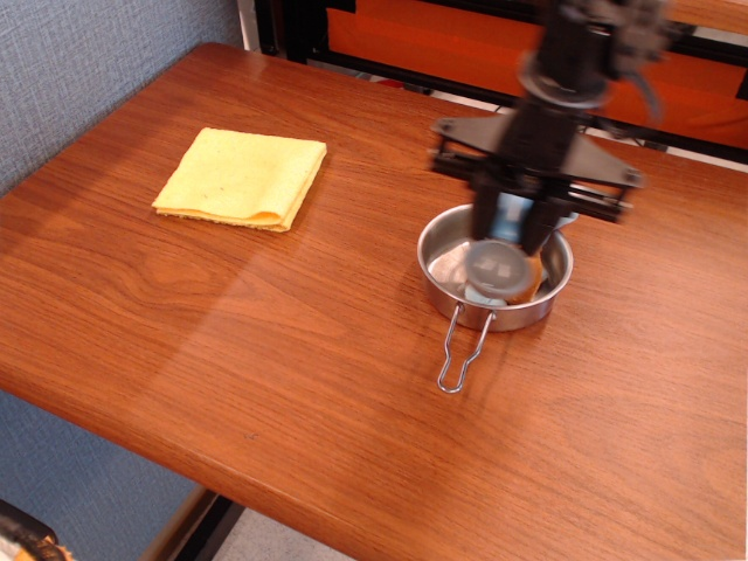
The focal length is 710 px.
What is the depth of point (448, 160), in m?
0.360
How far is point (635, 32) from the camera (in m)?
0.268
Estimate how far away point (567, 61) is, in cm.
29.1
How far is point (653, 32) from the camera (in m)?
0.279
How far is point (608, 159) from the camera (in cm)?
34.6
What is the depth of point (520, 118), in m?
0.321
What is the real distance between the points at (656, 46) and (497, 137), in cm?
8.3
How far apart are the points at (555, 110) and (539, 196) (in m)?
0.068
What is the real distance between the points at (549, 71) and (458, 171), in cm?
7.7
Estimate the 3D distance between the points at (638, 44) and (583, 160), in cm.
7.4
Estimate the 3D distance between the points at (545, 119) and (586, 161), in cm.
4.1
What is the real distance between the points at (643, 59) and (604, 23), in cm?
2.9
